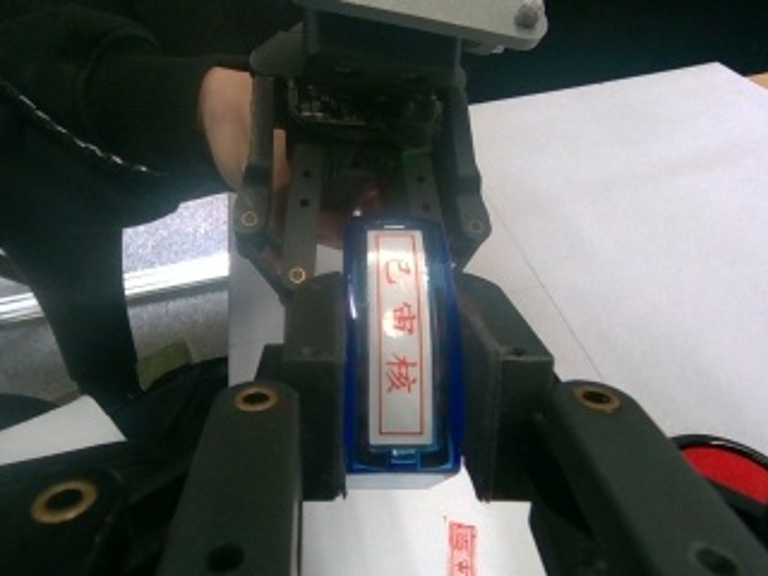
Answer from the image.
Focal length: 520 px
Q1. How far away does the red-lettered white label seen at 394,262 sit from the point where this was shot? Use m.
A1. 0.093 meters

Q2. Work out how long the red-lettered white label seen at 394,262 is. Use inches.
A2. 1.5 inches

